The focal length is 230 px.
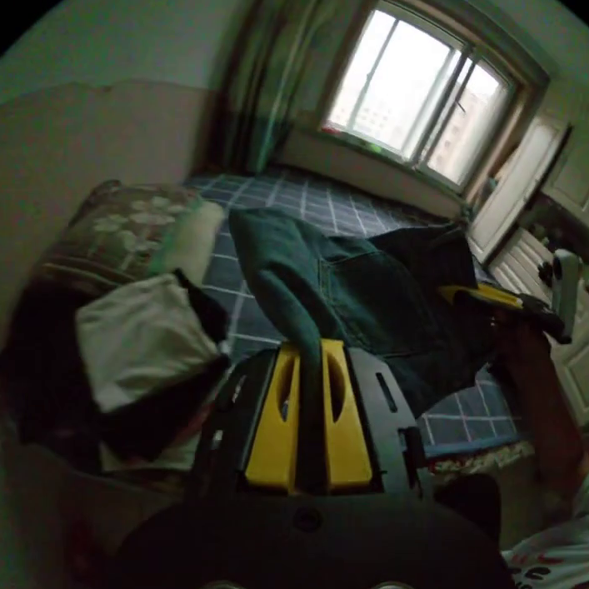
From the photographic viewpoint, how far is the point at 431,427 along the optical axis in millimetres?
545

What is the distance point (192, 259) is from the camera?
0.64 m

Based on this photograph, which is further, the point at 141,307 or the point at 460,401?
the point at 460,401

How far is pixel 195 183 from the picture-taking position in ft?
4.50

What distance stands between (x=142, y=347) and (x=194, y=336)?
0.09m

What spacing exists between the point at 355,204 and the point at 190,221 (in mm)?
1397

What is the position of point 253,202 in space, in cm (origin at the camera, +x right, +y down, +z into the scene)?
(-23.4, -53.0, 130.3)

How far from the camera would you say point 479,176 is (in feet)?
6.17

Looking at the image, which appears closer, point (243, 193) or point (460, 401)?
point (460, 401)

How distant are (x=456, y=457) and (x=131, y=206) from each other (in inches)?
50.52

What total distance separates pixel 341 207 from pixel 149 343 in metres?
1.56

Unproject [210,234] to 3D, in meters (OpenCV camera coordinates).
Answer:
(-0.285, -0.210, 0.775)

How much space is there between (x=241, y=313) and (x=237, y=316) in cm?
1.3

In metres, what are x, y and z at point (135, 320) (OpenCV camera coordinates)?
(-0.283, 0.034, 0.365)

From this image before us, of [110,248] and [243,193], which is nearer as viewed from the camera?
[110,248]

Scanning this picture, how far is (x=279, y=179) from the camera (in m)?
1.74

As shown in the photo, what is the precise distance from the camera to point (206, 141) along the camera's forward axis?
5.041ft

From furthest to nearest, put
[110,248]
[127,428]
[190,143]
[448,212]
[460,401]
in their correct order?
[448,212], [190,143], [460,401], [110,248], [127,428]

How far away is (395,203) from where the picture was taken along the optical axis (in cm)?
210.4

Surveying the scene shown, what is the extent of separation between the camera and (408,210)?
2.10 metres

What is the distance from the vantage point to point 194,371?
14.32 inches

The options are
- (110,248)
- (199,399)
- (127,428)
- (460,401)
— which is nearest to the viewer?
(127,428)

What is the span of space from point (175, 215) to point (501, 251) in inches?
92.72
